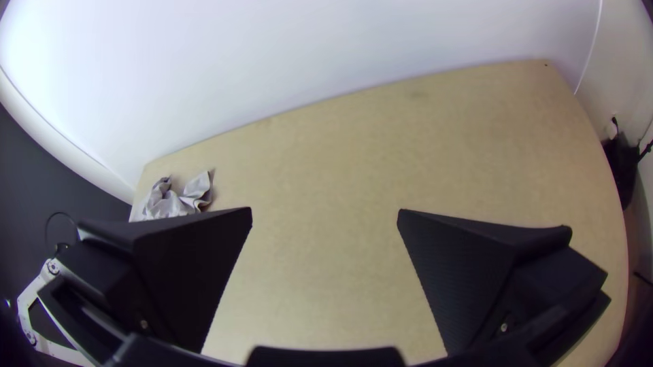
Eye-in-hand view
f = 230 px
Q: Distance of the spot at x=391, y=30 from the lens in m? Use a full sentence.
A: The estimated depth of the spot at x=391, y=30 from the camera is 0.329 meters.
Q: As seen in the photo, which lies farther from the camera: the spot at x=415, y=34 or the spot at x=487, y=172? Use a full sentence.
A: Given the spot at x=415, y=34 and the spot at x=487, y=172, the farther one from the lens is the spot at x=415, y=34.
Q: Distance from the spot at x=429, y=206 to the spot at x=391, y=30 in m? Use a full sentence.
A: The direct distance between the spot at x=391, y=30 and the spot at x=429, y=206 works out to 0.275 meters.
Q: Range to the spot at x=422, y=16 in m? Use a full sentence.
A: The spot at x=422, y=16 sits 0.299 meters from the camera.
